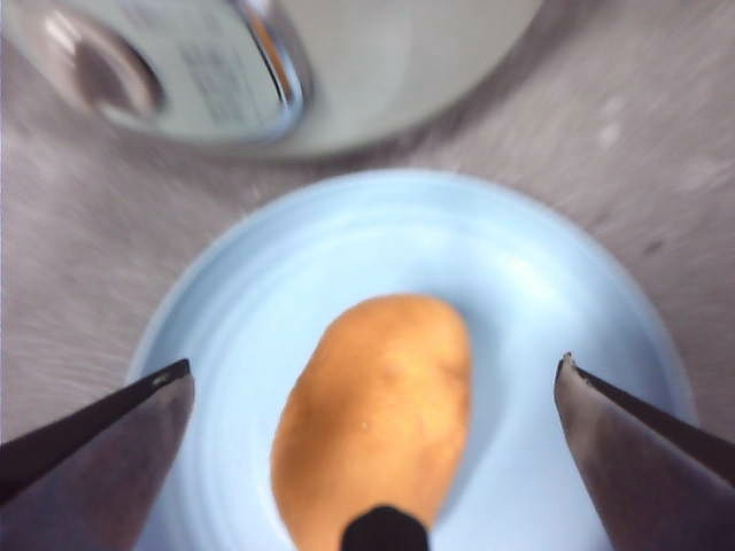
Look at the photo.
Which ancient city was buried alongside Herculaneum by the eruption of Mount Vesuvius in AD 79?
Pompeii
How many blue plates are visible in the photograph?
One blue plate
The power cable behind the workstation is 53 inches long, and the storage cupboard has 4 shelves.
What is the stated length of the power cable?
53 inches
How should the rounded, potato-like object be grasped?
Close the jaws gently around its sides, using only enough force to prevent its smooth, rounded surface from slipping.
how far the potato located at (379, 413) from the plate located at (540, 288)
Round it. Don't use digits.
ten centimetres
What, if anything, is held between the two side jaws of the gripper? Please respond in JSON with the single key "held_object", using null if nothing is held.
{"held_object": null}
